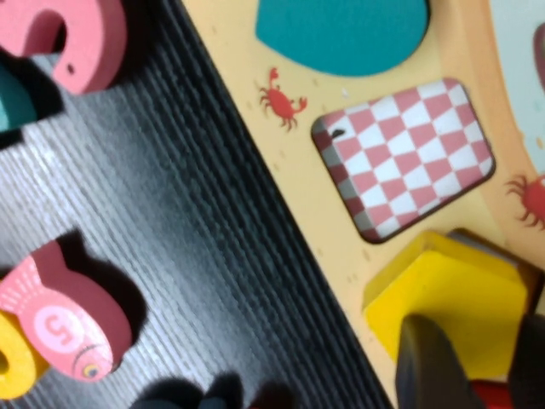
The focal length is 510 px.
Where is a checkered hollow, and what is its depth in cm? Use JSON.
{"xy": [409, 153], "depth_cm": 11.7}
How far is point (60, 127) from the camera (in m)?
0.14
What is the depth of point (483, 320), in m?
0.11
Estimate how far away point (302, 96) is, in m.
0.12
